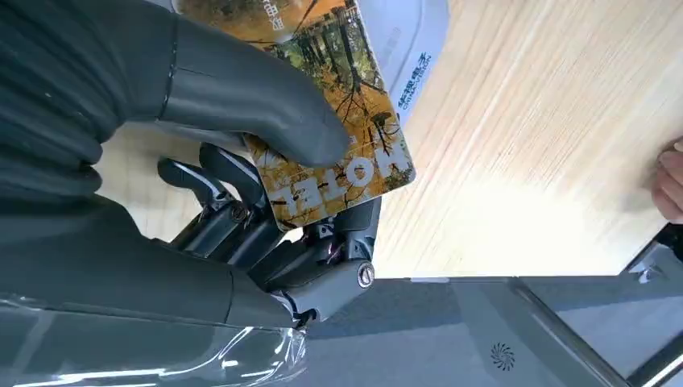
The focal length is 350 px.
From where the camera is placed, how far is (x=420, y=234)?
0.242m

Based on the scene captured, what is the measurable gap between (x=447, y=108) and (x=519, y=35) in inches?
2.04

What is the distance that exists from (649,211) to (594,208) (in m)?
0.127

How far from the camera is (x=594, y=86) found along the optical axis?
0.232m

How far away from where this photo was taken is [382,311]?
1.648m

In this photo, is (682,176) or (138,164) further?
(682,176)

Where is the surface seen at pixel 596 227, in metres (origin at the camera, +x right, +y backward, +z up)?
(0.273, -0.370, -0.034)

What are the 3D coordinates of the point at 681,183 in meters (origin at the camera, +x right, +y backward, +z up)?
(0.317, -0.322, 0.012)

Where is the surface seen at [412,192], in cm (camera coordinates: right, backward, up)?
(4.3, -21.3, 0.2)

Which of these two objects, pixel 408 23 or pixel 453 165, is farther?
pixel 453 165

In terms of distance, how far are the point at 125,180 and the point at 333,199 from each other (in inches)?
4.22

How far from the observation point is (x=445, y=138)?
198mm

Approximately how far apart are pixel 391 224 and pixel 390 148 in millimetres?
109

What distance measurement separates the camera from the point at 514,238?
309mm

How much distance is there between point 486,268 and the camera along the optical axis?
1.052 feet

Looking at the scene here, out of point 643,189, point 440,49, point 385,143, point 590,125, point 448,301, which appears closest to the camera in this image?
point 385,143

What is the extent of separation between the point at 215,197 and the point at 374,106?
7.5 centimetres

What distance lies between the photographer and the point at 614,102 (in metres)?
0.254

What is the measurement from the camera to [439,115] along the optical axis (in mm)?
187

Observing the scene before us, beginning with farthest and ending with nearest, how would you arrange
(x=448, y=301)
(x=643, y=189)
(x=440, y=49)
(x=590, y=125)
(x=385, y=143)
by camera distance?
(x=448, y=301), (x=643, y=189), (x=590, y=125), (x=440, y=49), (x=385, y=143)

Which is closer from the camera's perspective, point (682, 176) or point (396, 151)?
point (396, 151)

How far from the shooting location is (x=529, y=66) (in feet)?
0.642
